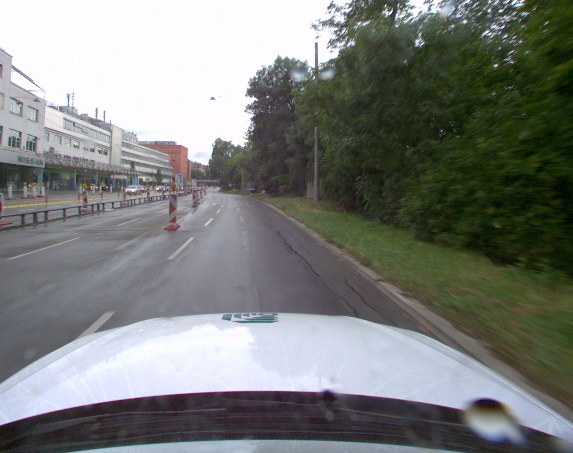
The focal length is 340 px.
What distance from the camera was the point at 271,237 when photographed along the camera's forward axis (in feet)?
34.0

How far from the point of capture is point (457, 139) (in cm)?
941

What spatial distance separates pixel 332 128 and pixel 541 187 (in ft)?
22.6

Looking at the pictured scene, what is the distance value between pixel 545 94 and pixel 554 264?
4.05 metres

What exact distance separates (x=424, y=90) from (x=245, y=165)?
1529 inches

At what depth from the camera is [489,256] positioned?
7.84m

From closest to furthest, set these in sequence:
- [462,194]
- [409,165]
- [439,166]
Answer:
[462,194], [439,166], [409,165]

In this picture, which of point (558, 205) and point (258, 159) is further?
point (258, 159)

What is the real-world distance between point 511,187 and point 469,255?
1.53m

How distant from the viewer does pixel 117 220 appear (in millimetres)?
15288

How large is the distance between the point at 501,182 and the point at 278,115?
25076 mm

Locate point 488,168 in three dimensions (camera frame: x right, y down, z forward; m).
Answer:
(4.34, -1.31, 8.00)

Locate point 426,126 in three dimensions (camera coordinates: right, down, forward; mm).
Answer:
(4122, -3008, 10617)

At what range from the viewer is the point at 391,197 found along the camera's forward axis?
11037 millimetres

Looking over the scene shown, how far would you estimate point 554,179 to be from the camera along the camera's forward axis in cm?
700

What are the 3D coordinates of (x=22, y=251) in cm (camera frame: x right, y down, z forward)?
(-648, 63, 781)

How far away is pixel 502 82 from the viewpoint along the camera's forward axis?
10291mm

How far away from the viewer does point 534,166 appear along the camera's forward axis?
329 inches

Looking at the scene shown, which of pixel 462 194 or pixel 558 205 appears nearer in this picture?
pixel 558 205

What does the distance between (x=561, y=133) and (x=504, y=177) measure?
120 cm

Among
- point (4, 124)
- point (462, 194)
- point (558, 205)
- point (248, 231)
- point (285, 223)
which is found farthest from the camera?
point (4, 124)

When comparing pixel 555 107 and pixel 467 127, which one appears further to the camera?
pixel 467 127

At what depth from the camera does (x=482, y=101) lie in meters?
11.5
